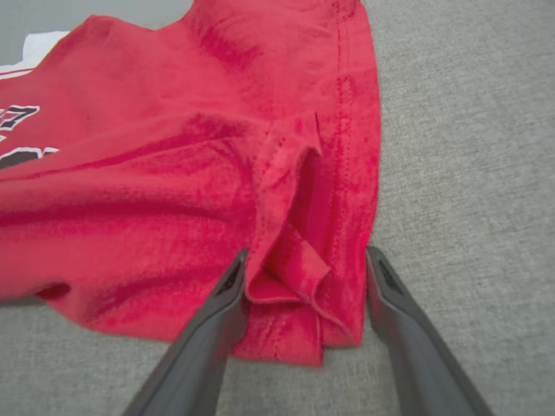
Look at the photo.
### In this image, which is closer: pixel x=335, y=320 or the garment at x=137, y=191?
pixel x=335, y=320

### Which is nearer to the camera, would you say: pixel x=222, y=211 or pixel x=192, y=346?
pixel x=192, y=346

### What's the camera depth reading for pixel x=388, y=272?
3.2 in

